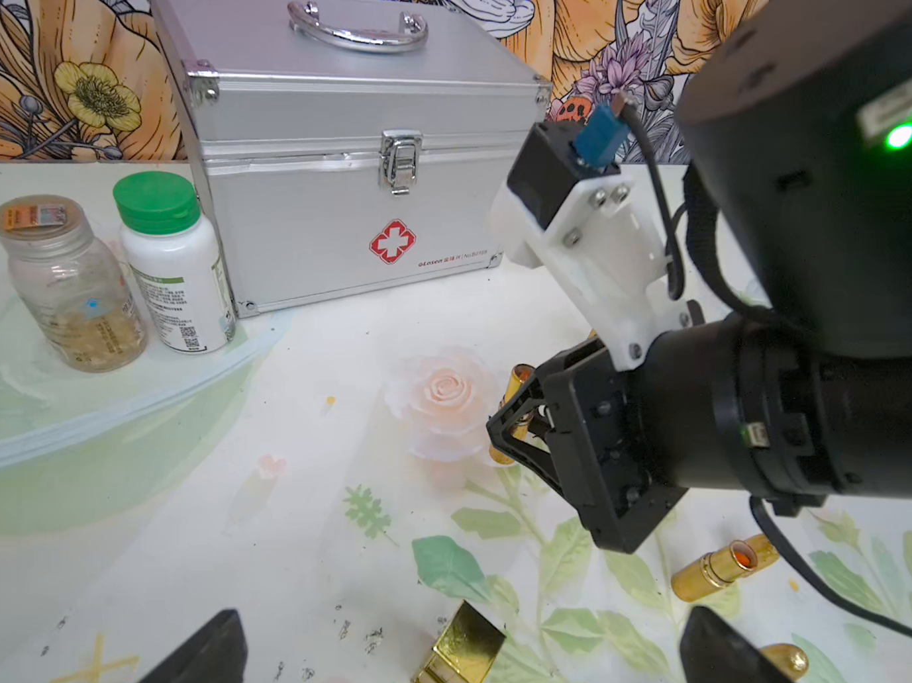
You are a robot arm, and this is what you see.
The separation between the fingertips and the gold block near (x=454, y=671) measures 9.8 cm.
